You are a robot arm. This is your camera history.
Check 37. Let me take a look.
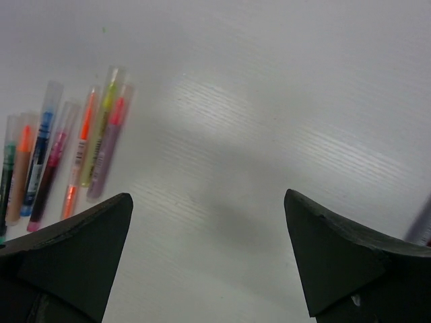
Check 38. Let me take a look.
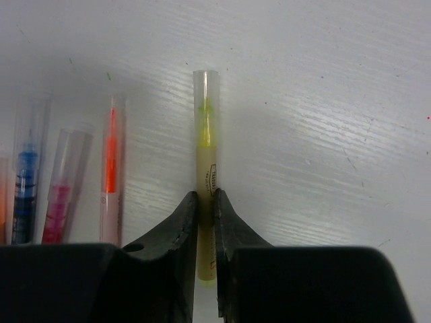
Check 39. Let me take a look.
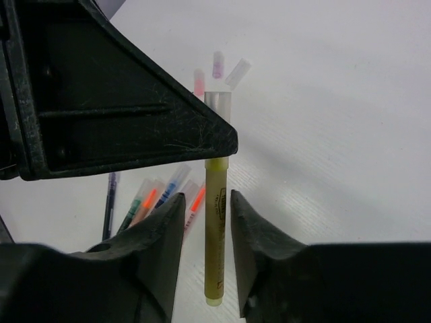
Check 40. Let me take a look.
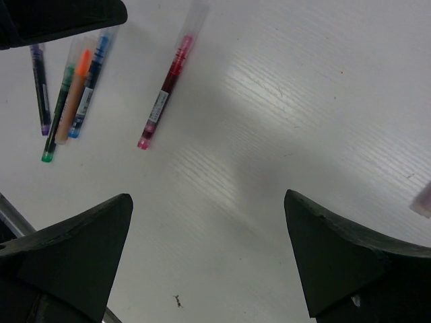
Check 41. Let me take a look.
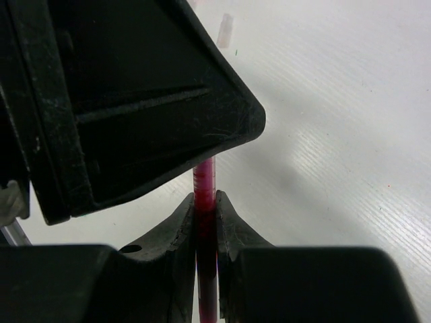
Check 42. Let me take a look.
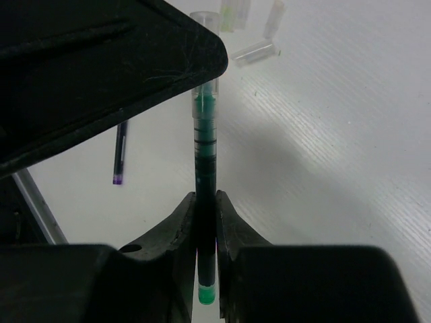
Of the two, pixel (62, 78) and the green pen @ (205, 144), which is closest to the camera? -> Pixel (62, 78).
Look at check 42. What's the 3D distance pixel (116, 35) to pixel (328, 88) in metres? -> 0.198 metres.
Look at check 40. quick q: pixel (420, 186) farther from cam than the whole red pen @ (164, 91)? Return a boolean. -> False
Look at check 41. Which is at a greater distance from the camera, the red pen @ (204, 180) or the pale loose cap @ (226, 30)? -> The pale loose cap.
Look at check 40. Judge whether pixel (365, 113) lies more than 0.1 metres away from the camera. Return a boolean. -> True
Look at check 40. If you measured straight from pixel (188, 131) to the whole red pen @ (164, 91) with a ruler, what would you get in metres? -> 0.044 metres.
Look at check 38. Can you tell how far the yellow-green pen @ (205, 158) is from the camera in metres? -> 0.142 metres.
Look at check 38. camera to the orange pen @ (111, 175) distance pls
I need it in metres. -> 0.147 metres.
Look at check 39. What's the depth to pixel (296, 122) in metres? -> 0.314 metres.
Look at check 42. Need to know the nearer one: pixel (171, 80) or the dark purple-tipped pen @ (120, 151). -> Pixel (171, 80).
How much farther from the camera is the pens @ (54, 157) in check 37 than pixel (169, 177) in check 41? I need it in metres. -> 0.178 metres.
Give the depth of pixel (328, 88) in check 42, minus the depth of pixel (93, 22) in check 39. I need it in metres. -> 0.127 metres.
